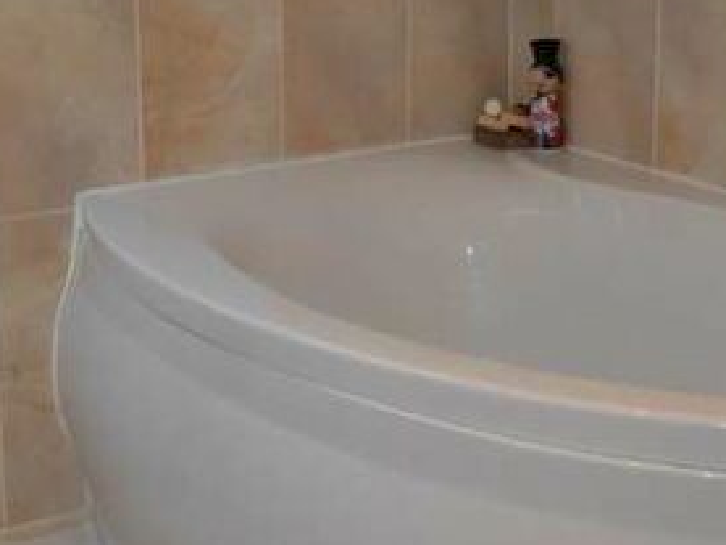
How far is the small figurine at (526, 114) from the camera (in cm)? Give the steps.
Endpoints: (541, 37), (541, 149)
True size ~ 22.8 cm
Size in the image = 149 - 37 = 112 px
Focal length ~ 1490 px
Depth = focal length * true size / size in the image = 1490 * 22.8 / 112 = 303.3 cm
